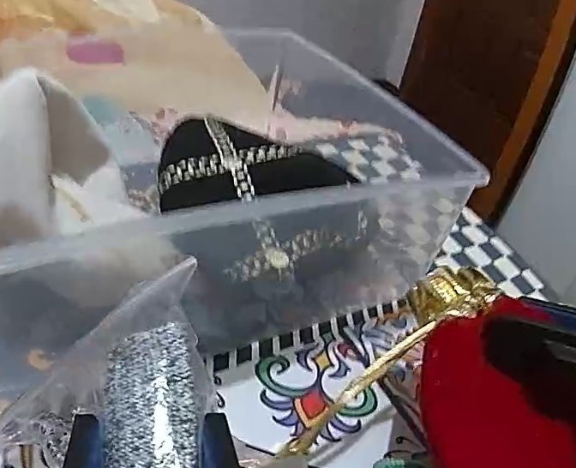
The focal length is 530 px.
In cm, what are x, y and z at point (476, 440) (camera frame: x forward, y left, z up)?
(14.7, -6.1, -6.0)

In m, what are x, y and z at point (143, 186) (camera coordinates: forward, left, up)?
(0.272, 0.076, 0.026)

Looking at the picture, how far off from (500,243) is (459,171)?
0.407 ft

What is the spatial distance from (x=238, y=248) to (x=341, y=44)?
2.23 metres

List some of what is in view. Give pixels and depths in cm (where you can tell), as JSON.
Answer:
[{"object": "clear plastic bag", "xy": [153, 456]}, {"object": "white cloth", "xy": [15, 165], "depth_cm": 14.9}]

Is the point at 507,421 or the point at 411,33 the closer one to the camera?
the point at 507,421

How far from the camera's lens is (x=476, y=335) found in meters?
0.17

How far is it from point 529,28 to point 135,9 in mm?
1672

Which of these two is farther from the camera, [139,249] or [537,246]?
[537,246]

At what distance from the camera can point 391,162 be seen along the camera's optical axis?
10.41 inches

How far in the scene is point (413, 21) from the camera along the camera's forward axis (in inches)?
90.74

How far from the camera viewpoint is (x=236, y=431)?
0.18 metres

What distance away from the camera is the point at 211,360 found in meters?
0.20

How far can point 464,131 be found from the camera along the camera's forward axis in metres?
2.22

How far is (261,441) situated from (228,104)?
0.21m

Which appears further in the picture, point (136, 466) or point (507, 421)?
point (507, 421)

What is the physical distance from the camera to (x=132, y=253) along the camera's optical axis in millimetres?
136

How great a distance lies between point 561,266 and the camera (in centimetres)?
134.3
